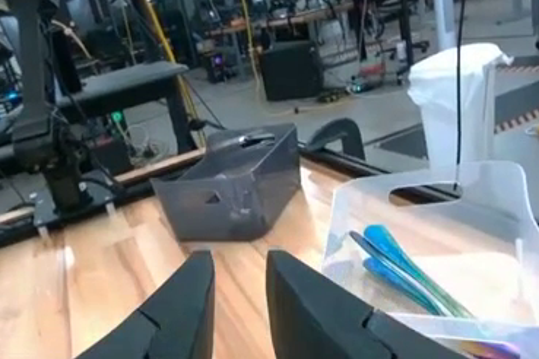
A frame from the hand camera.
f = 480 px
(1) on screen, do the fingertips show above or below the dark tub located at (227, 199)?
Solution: Below.
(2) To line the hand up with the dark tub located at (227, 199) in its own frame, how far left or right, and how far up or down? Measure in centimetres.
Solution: 1.6 cm right; 14.5 cm down.
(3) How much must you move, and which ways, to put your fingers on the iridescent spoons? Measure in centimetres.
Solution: 14.8 cm right; 14.1 cm down; 23.2 cm forward.
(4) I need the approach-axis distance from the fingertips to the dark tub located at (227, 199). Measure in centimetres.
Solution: Roughly 39.5 cm.
